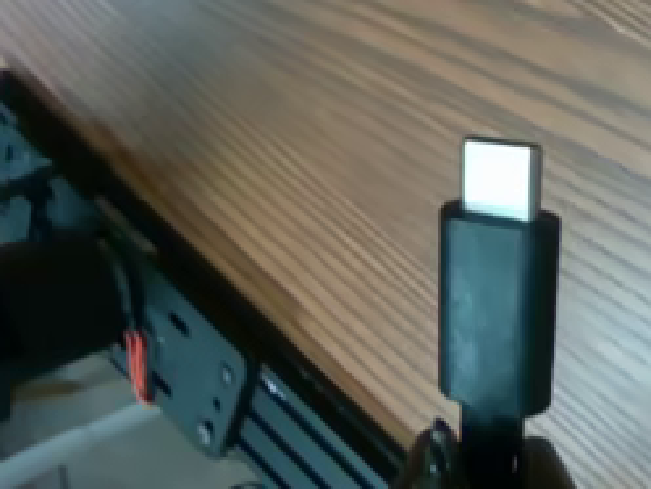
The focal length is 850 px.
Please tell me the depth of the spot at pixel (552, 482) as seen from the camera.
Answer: 79 millimetres
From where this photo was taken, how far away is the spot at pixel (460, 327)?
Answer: 88 millimetres
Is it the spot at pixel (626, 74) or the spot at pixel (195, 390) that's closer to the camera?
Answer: The spot at pixel (626, 74)
